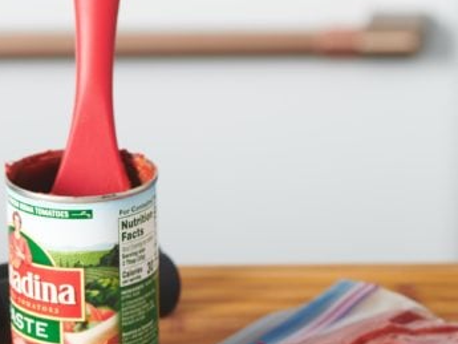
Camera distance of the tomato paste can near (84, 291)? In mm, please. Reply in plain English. The estimated depth of the tomato paste can near (84, 291) from the camera is 1058 mm.
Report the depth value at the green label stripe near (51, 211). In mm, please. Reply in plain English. The green label stripe near (51, 211) sits 1044 mm from the camera.
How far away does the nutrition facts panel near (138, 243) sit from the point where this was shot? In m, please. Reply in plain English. The distance between the lens and the nutrition facts panel near (138, 243) is 1.063 m.
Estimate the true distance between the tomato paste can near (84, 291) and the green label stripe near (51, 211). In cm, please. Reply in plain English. The Euclidean distance from the tomato paste can near (84, 291) to the green label stripe near (51, 211) measures 4.1 cm.
